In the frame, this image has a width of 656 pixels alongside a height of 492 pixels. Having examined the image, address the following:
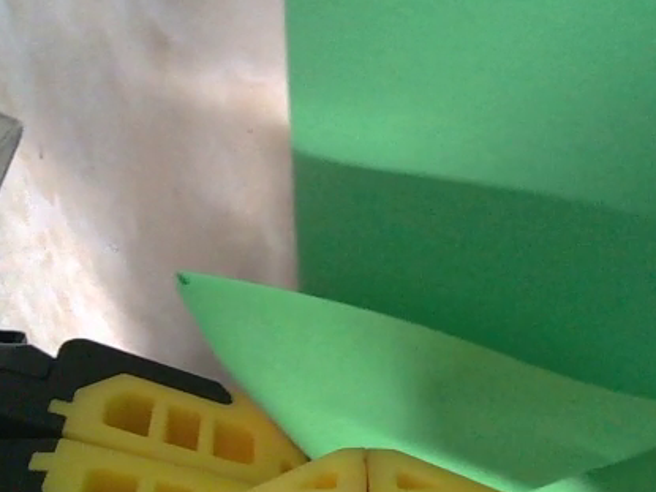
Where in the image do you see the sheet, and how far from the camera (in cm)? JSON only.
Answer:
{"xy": [487, 383], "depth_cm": 9.3}

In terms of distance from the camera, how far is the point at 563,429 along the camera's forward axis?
0.09 m

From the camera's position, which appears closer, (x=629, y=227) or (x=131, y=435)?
(x=629, y=227)

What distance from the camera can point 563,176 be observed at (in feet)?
0.28

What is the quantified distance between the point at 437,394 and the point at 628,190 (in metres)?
0.04

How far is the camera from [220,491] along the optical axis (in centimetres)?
12.2

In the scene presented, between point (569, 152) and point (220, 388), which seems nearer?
point (569, 152)

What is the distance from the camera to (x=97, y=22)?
0.17 m

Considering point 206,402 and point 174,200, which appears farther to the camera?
point 174,200

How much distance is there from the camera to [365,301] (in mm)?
120

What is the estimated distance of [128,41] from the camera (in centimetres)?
16.4

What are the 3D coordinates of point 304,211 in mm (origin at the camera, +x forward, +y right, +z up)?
(127, -5, 7)

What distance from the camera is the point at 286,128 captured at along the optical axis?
4.93 inches

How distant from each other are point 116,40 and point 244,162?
0.201ft

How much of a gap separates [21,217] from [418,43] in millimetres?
222

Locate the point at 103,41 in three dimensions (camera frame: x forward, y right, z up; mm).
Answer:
(174, -62, 56)

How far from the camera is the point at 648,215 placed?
76mm

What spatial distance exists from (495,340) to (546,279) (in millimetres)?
15
